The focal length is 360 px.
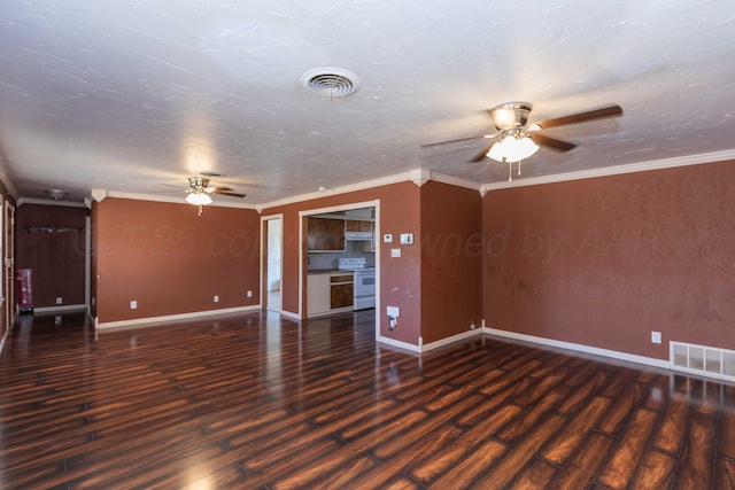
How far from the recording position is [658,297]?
4.04m

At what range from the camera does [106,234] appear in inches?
234

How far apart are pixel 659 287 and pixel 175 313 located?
7271mm

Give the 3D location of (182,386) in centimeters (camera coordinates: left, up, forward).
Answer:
(177, -135, 345)

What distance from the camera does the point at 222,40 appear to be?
1687 mm

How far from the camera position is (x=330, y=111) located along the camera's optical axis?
255 centimetres

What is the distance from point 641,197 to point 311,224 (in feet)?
17.1

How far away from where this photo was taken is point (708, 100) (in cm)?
236

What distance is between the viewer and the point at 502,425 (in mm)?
2699

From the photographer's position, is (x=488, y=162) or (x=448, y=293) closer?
(x=488, y=162)

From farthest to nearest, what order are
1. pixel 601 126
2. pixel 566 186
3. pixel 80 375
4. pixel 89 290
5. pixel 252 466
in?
pixel 89 290 → pixel 566 186 → pixel 80 375 → pixel 601 126 → pixel 252 466

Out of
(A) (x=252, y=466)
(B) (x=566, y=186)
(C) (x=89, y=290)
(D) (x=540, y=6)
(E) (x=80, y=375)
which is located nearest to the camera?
(D) (x=540, y=6)

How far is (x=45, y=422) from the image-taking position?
272 centimetres

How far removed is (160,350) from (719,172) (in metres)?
6.64

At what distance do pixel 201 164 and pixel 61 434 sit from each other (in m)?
2.74

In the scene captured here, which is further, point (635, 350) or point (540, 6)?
point (635, 350)

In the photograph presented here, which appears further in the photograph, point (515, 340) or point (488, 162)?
point (515, 340)

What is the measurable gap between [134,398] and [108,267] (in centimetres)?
371

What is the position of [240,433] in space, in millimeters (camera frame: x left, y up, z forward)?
(909, -1349, 2588)

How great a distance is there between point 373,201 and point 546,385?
10.1 feet

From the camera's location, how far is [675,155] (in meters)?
3.73

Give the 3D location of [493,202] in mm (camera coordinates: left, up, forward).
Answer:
(-1898, 641, 5453)

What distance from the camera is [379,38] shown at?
167 centimetres
